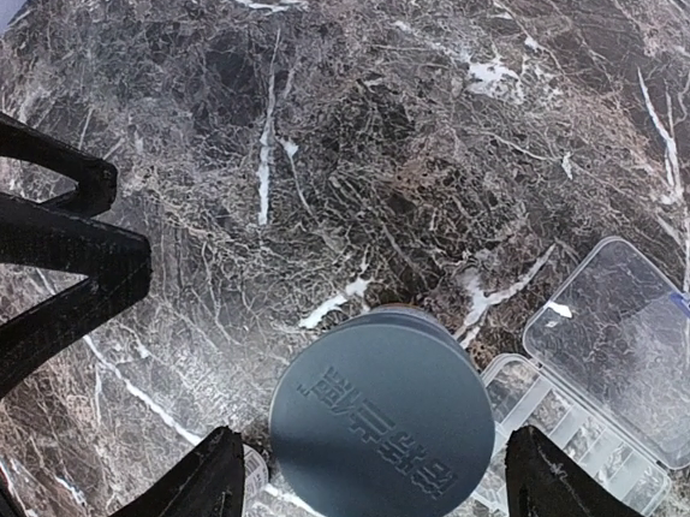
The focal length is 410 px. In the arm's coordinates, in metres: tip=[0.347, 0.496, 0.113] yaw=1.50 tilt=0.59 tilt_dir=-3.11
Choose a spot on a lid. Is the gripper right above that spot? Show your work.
Lid: at (382, 425)
Going straight down, the gripper lands at: (374, 451)
Offset right in the picture ≈ 0.003 m
Offset up in the picture ≈ 0.011 m
Picture right, in the arm's axes = (cos(yaw), sin(yaw)) = (cos(1.50), sin(1.50)) = (0.071, 0.997)
Picture up, in the arm's axes = (-sin(yaw), cos(yaw)) = (-0.997, 0.071)
Move = offset right · picture right + offset up · picture up = 0.003 · (0.071, 0.997) + 0.011 · (-0.997, 0.071) = (-0.011, 0.004) m
Goal = tip + move = (0.347, 0.496) + (-0.011, 0.004) = (0.336, 0.500) m
Length of the move = √((-0.011)² + 0.004²) = 0.012 m
Lined up (within 0.02 m)? 0.012 < 0.02, so yes
